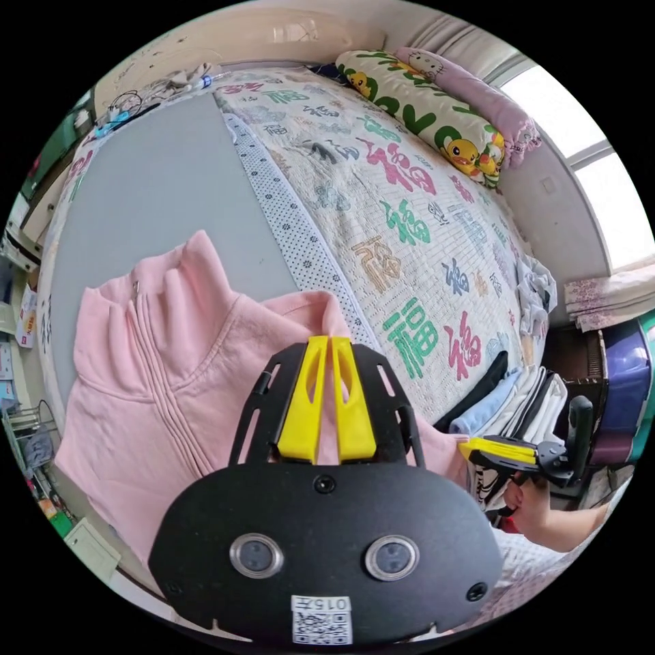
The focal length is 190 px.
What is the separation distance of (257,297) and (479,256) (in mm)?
589

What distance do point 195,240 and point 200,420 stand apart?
0.214 meters

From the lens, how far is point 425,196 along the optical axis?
1.275 feet

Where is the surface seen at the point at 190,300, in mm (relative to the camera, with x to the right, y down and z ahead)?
(-156, -38, 181)

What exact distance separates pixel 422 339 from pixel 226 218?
0.375 m

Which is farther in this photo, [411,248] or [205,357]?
[411,248]

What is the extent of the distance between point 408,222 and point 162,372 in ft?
1.608

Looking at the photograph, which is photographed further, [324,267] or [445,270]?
[445,270]

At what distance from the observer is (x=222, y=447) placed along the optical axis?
0.182 m

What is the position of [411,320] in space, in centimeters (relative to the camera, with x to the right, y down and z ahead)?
(13.9, -2.4, 30.9)

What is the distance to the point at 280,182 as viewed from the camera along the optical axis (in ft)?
0.879

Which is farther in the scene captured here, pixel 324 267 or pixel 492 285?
pixel 492 285

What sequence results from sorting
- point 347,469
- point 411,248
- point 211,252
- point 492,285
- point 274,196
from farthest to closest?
point 492,285 → point 411,248 → point 274,196 → point 211,252 → point 347,469

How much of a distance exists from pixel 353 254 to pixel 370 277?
47 mm

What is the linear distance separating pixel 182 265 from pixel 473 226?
2.409 feet

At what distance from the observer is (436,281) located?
34.2cm

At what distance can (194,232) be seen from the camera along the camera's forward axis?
0.216 m

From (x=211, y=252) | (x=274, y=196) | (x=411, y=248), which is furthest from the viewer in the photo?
(x=411, y=248)

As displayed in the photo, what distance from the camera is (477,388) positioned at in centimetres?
32.9

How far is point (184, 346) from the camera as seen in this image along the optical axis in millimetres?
180

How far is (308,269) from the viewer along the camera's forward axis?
0.860 ft

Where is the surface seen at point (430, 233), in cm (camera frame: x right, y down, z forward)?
(23.0, -22.9, 36.3)

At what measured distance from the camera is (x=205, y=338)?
18.8 centimetres
